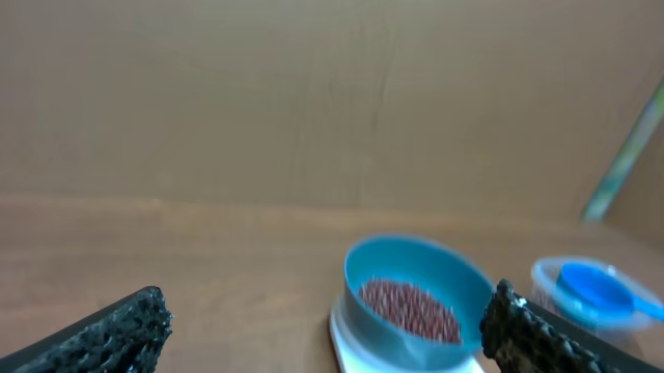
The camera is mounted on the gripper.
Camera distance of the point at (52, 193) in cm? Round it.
55

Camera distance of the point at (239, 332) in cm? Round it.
37

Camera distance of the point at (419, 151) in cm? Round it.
71

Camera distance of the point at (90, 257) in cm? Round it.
43

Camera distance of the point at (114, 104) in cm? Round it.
52

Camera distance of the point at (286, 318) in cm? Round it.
40

